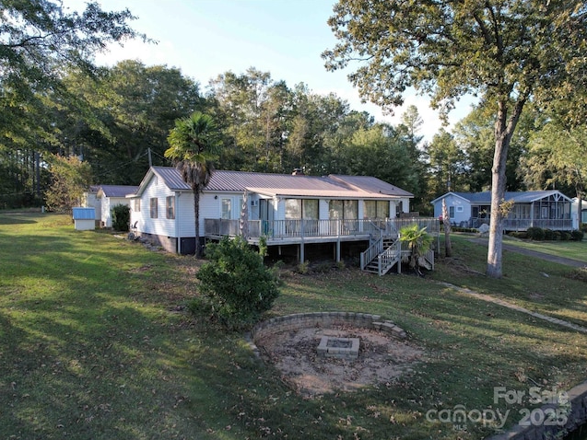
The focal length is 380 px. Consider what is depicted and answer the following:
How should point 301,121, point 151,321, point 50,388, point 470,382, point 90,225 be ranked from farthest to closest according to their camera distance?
point 301,121 → point 90,225 → point 151,321 → point 470,382 → point 50,388

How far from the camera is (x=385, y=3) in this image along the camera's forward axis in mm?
14987

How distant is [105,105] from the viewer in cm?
1177

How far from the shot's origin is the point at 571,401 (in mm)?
6423

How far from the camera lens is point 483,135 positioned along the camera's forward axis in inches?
1823

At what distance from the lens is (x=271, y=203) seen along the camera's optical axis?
18.5 m

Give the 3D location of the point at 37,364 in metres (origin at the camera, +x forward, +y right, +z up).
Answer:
(6.24, -4.19, -2.37)

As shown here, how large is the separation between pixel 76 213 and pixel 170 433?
2252cm

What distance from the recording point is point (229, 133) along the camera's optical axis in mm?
42697

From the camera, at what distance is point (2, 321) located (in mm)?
7836

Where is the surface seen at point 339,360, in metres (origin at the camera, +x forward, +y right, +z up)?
(7.42, 0.90, -2.73)

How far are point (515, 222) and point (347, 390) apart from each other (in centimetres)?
3284

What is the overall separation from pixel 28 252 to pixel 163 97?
30.5 meters

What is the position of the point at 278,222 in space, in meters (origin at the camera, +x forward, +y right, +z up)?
(15.67, -0.60, -0.09)

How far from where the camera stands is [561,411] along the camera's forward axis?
6154 millimetres

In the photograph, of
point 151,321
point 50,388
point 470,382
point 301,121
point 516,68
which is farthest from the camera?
point 301,121

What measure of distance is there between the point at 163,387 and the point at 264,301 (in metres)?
2.69

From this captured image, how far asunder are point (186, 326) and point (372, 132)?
3489cm

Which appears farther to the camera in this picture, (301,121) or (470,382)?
(301,121)

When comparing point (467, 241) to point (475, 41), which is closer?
point (475, 41)

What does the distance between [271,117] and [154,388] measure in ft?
130

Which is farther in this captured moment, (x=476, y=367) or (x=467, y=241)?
(x=467, y=241)

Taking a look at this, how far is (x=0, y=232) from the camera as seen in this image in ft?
71.0
